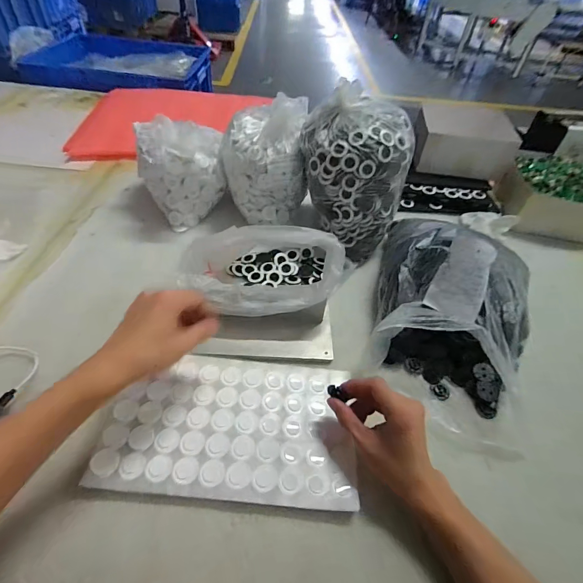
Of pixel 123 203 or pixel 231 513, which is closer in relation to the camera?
pixel 231 513

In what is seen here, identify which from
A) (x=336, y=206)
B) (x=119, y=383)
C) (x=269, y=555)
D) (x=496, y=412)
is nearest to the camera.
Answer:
(x=119, y=383)

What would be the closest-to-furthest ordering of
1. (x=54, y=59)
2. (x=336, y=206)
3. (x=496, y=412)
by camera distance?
(x=496, y=412) < (x=336, y=206) < (x=54, y=59)

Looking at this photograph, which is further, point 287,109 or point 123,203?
point 123,203

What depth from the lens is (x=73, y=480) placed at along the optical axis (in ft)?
1.149

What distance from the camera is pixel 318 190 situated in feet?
1.931

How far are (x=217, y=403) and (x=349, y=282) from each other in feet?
0.984

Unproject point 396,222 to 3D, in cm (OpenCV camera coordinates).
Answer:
(20.3, -13.3, 66.3)

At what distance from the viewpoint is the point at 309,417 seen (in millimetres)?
420

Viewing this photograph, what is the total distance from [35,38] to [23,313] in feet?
3.848

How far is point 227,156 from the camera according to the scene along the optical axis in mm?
615

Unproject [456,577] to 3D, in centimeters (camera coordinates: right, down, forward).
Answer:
(15.3, 26.6, 31.9)

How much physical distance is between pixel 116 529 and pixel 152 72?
1.423 metres

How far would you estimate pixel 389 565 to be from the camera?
1.115 ft

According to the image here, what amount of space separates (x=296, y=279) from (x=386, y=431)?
29.2 centimetres

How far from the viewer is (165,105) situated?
979 mm

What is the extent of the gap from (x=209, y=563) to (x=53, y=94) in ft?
4.151

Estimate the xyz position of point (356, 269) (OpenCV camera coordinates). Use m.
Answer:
(0.118, -0.040, 0.622)

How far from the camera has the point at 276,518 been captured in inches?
14.29

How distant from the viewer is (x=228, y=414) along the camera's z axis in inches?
16.30

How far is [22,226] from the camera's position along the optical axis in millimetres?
623

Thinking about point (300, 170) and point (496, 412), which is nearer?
point (496, 412)

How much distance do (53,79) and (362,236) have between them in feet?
4.073
